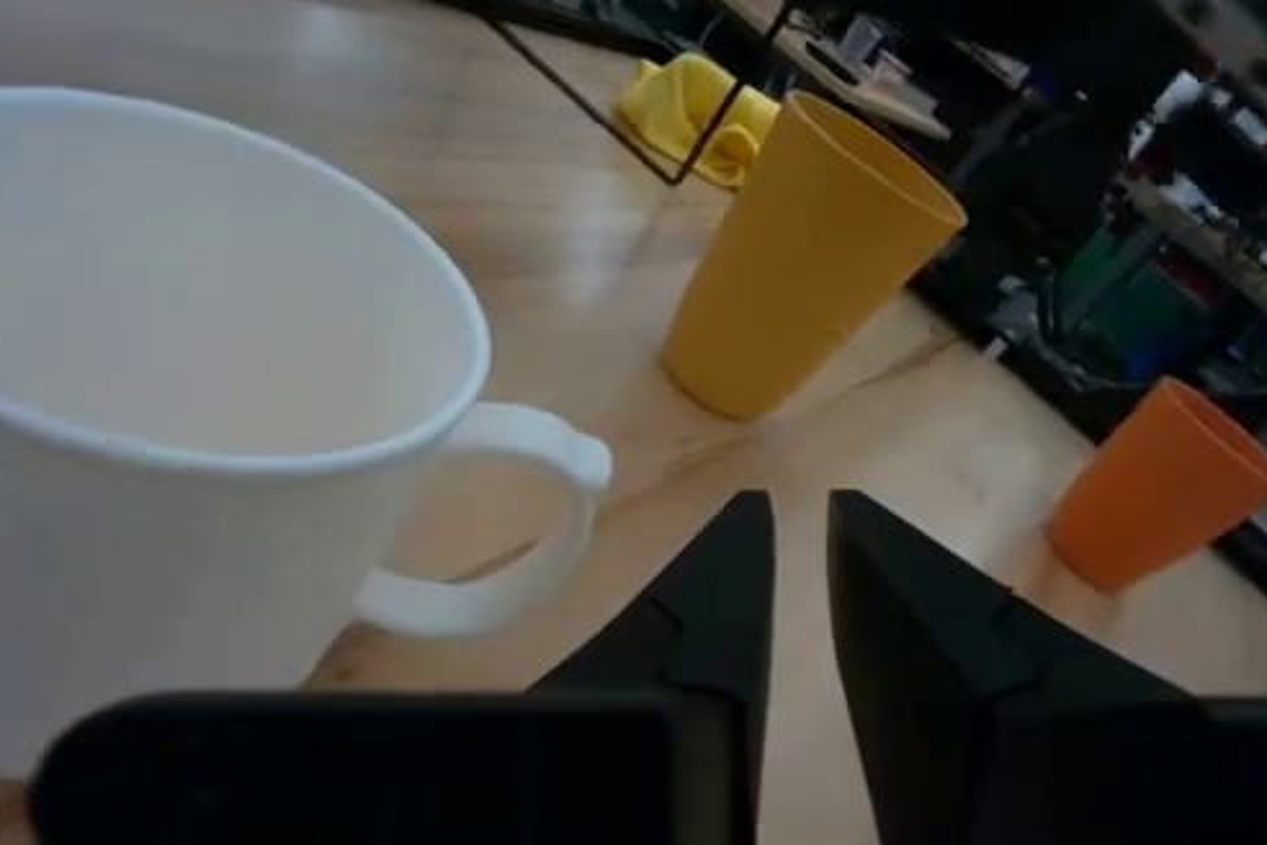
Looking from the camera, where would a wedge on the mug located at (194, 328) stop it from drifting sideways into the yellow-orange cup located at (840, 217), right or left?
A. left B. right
B. right
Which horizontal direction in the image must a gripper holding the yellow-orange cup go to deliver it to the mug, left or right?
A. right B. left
B. left
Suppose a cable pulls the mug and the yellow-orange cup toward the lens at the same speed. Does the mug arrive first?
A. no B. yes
B. yes
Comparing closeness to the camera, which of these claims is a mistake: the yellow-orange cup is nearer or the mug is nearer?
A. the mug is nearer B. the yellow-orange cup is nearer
B. the yellow-orange cup is nearer
